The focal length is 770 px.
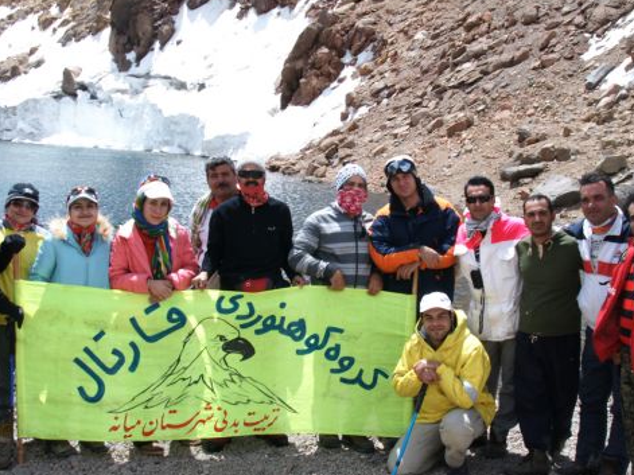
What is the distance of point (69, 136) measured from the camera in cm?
5600

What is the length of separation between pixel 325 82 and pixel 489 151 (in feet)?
58.3

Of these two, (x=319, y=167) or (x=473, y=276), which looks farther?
(x=319, y=167)

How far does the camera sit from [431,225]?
19.3 ft

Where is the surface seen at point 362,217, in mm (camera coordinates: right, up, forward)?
(373, 164, 6175)

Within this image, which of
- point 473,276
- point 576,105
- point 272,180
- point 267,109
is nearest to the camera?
point 473,276

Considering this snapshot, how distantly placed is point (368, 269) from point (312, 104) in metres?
35.3

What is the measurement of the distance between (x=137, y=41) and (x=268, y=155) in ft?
77.2

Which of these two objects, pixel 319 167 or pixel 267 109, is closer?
pixel 319 167

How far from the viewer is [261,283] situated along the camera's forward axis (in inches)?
244

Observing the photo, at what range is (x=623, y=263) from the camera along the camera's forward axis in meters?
4.70

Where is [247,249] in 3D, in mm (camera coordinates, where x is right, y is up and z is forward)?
(-556, -96, 6144)

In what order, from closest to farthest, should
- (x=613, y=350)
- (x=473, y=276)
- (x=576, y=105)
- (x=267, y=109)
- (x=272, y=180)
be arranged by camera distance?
(x=613, y=350), (x=473, y=276), (x=576, y=105), (x=272, y=180), (x=267, y=109)

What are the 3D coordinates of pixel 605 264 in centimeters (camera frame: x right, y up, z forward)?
(197, -18, 517)

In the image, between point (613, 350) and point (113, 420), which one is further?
point (113, 420)

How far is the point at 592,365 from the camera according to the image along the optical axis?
528cm

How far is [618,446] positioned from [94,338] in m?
3.93

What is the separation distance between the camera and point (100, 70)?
193 ft

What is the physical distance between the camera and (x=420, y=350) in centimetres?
550

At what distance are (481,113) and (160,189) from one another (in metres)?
23.3

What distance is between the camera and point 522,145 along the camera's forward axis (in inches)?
931

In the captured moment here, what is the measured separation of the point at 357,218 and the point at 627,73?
68.5 ft

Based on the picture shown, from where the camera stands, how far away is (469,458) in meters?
5.85
